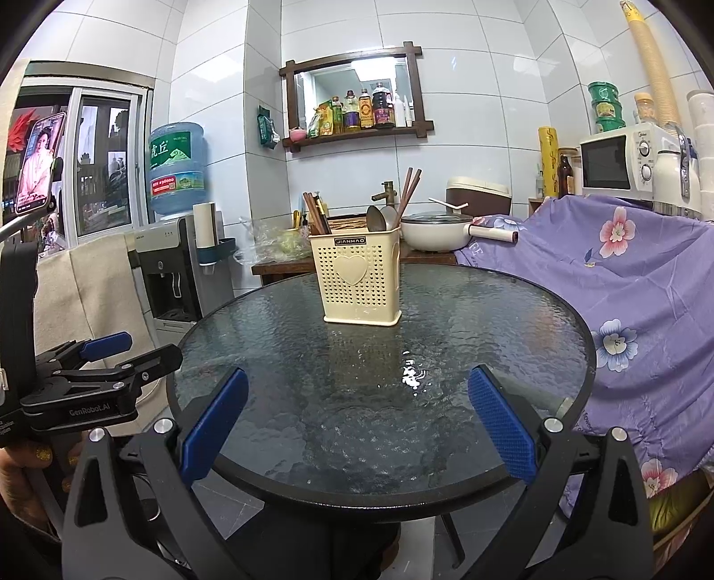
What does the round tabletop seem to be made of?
glass
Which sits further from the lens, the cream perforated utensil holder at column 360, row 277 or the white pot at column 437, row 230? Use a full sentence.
Between the white pot at column 437, row 230 and the cream perforated utensil holder at column 360, row 277, the one lying at greater depth is the white pot.
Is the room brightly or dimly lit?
brightly
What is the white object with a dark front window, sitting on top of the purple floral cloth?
a microwave oven
